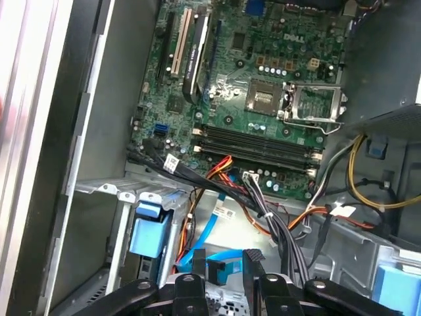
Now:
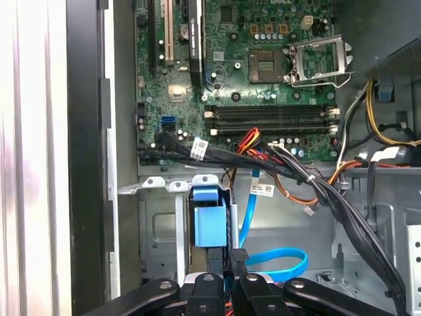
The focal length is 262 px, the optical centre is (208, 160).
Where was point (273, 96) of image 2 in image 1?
[263, 127]
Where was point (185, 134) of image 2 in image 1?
[172, 144]
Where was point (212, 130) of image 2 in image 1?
[195, 147]
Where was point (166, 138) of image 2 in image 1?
[149, 146]
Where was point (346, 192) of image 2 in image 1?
[307, 235]
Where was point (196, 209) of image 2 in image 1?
[138, 219]
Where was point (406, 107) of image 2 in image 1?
[395, 168]
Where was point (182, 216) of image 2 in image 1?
[126, 223]
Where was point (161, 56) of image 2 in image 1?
[168, 69]
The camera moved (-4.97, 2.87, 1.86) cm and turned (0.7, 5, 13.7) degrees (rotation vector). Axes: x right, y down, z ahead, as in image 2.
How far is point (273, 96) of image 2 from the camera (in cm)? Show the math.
Match in image 1: (263, 127)
Lens distortion: small
With the camera's turn undone = (263, 127) rotated by (-0.7, -5, -13.7) degrees = (231, 121)
Shift in x = 231 - 273 = -42 px
Pixels from centre = 231 - 208 = 23 px
Depth = (focal length · move right - pixels from centre · move ahead) / shift = (262 · (-4.97) - 23 · 1.86) / (-42) = (-1302.14 - 42.78) / (-42) = -1344.92 / (-42) = 32.0 cm
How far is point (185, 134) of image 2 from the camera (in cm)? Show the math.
Match in image 1: (172, 144)
Lens distortion: small
With the camera's turn undone = (172, 144) rotated by (-0.7, -5, -13.7) degrees = (146, 159)
Shift in x = 146 - 185 = -39 px
Pixels from centre = 146 - 208 = -62 px
Depth = (focal length · move right - pixels from centre · move ahead) / shift = (262 · (-4.97) - (-62) · 1.86) / (-39) = (-1302.14 - (-115.32)) / (-39) = -1186.82 / (-39) = 30.4 cm
